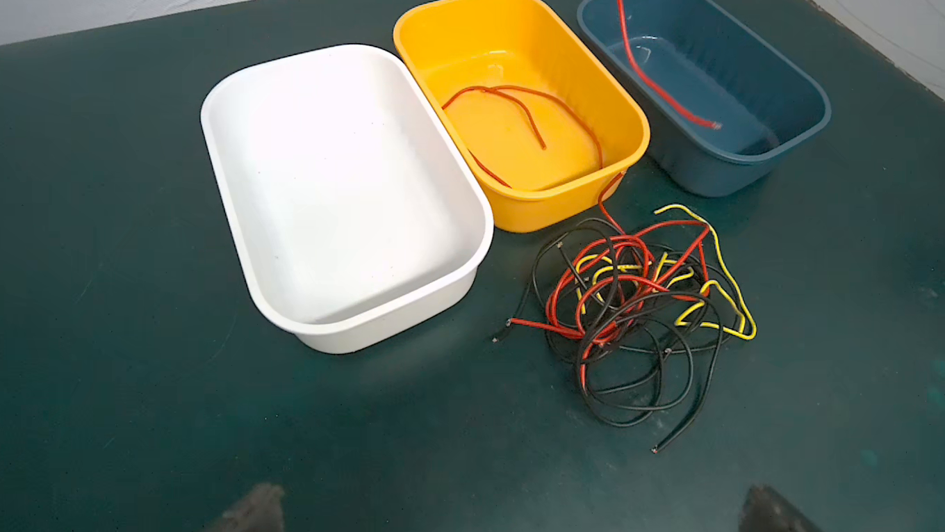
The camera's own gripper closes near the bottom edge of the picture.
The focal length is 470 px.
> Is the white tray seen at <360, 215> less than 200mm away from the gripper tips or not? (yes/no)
no
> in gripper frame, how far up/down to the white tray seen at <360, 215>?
65mm down
